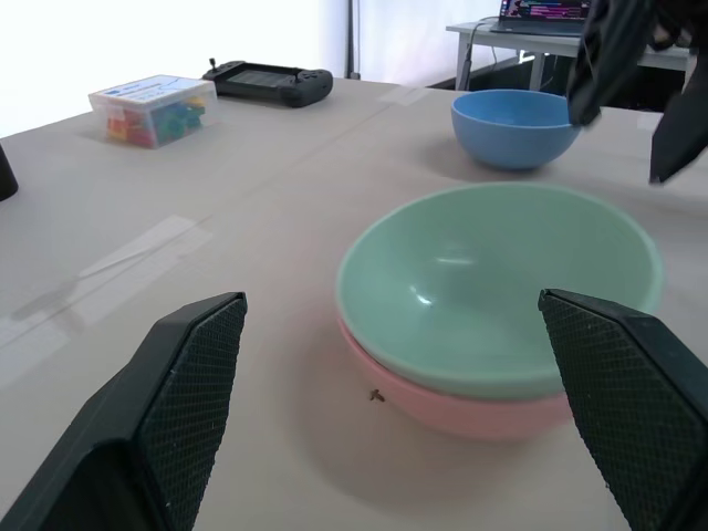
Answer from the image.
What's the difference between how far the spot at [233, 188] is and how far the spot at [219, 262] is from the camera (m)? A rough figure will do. 0.11 m.
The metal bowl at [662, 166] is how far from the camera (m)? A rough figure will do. Metal bowl not found.
